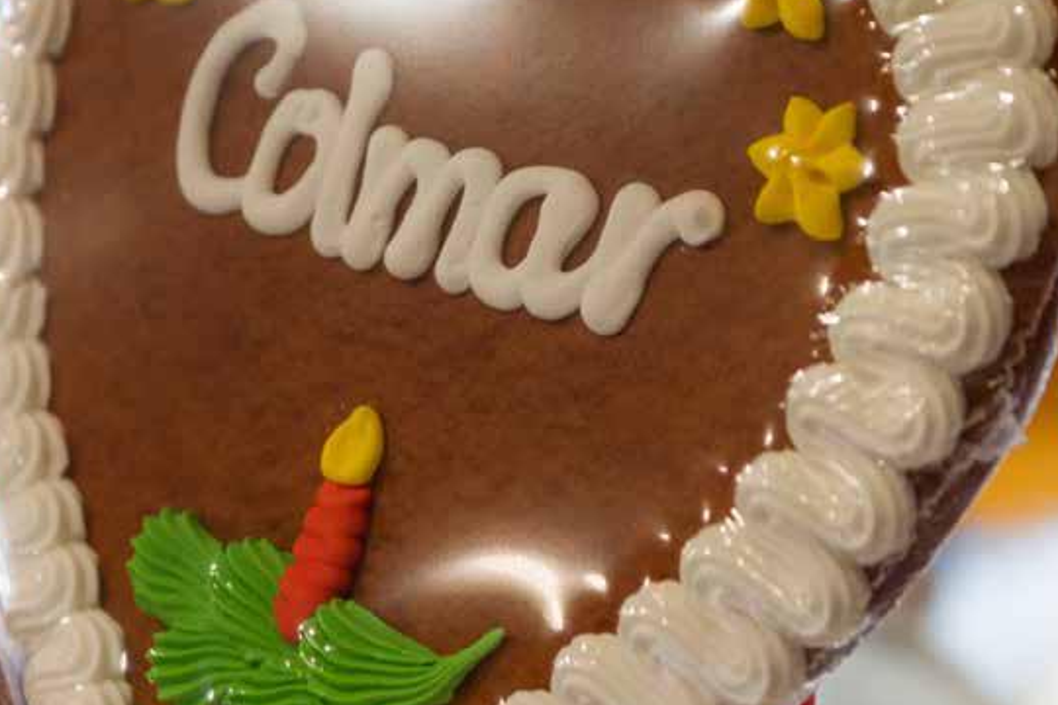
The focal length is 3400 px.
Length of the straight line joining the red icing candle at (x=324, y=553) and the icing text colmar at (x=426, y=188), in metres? 0.052 m
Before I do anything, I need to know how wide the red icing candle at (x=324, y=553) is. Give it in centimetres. 0.9 cm
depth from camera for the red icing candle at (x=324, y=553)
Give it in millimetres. 467 mm
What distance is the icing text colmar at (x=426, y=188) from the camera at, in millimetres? 465 mm
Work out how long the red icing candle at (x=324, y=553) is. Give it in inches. 0.9 in
